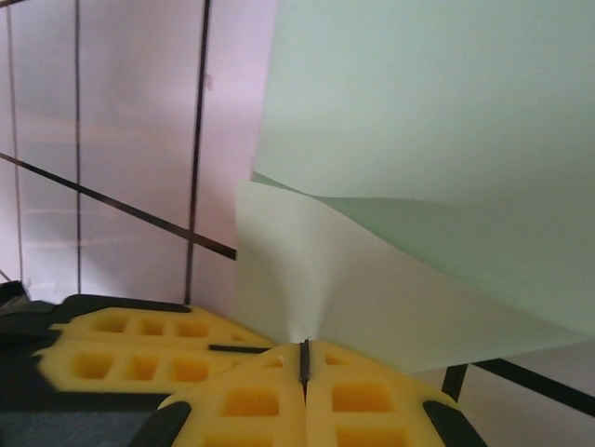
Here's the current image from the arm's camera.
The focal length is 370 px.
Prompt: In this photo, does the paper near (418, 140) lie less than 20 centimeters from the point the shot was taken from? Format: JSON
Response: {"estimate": true}

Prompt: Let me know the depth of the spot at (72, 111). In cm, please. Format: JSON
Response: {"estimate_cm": 19.3}

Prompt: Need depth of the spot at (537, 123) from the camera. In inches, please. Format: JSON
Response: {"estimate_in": 2.8}

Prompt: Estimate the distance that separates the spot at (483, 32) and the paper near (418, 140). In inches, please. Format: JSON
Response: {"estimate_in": 1.0}

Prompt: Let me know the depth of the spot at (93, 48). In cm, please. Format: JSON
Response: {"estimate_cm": 17.2}

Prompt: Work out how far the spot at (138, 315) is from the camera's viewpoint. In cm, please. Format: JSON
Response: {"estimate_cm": 11.7}

